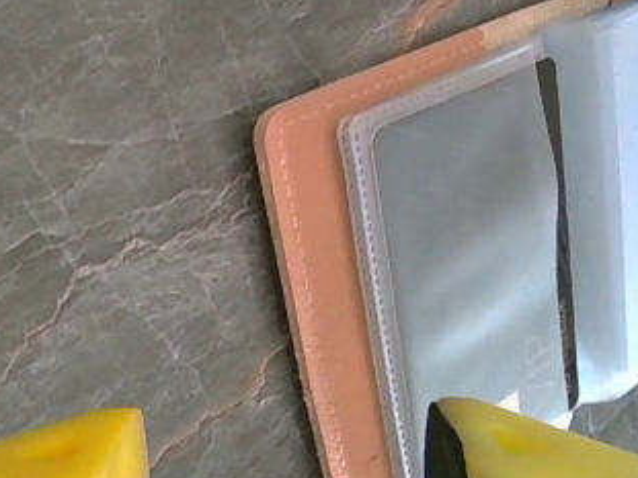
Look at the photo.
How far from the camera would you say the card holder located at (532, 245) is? Roughly 17.3 centimeters.
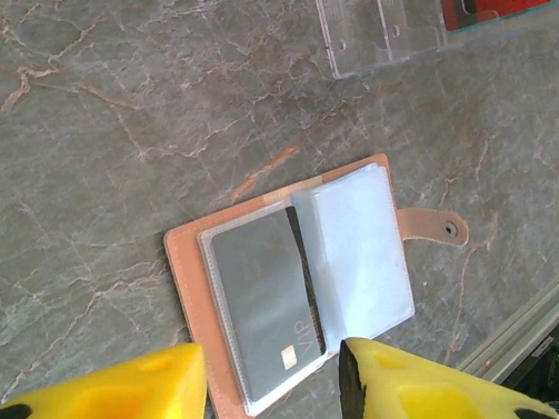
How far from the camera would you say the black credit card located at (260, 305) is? Roughly 21.6 centimeters.
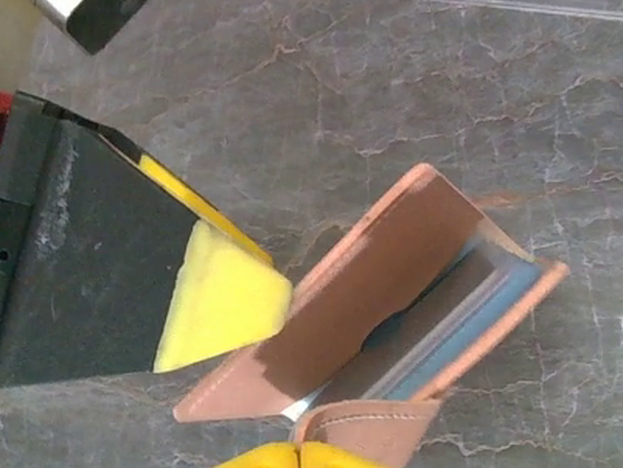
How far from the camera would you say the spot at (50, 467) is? Roughly 29.0 centimeters.
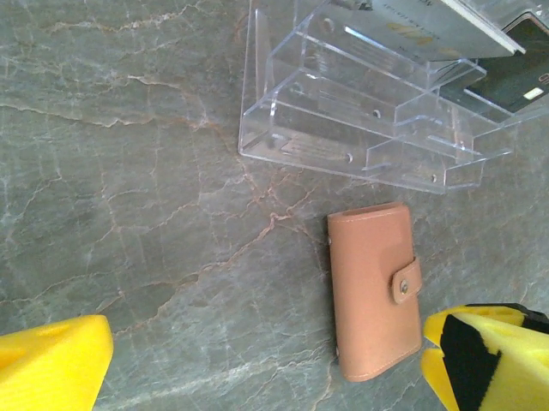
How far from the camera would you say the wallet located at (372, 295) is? Roughly 21.1 centimeters.
